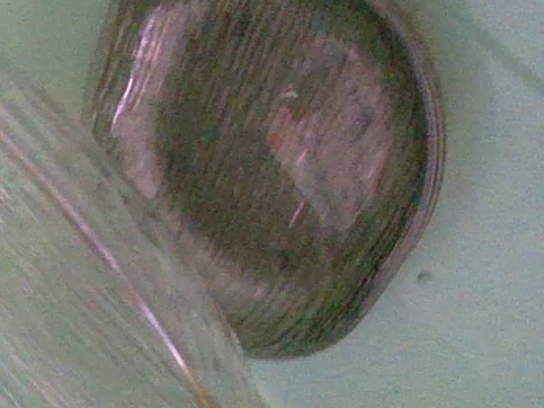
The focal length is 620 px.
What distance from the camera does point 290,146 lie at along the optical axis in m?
0.224

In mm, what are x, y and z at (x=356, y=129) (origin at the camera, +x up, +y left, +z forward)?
(25, -28, 210)

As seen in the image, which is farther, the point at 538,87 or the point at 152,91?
the point at 152,91

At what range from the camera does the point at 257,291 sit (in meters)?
0.248

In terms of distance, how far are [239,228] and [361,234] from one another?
50 millimetres

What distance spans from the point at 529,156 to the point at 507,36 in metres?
0.038

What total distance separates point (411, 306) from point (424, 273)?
14 mm

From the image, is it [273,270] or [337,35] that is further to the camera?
[273,270]

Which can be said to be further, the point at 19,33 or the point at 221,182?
the point at 19,33

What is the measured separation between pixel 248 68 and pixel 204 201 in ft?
0.183

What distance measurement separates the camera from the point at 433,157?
0.212 meters

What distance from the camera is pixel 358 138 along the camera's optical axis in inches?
8.32

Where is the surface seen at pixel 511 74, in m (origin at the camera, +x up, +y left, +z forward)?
(0.041, -0.076, 0.198)

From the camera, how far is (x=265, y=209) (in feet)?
0.770

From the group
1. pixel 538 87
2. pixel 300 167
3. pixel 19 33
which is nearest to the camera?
pixel 538 87

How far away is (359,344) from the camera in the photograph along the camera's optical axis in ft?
0.811

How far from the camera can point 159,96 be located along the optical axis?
245 millimetres

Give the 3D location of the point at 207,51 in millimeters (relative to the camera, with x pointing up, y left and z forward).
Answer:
(57, 24, 230)

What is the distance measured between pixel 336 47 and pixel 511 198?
0.250 feet

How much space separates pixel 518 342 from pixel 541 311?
0.047 ft

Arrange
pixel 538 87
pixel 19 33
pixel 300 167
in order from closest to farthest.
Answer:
pixel 538 87 < pixel 300 167 < pixel 19 33

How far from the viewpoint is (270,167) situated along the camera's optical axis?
0.230m

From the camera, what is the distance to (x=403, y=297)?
23.3 cm
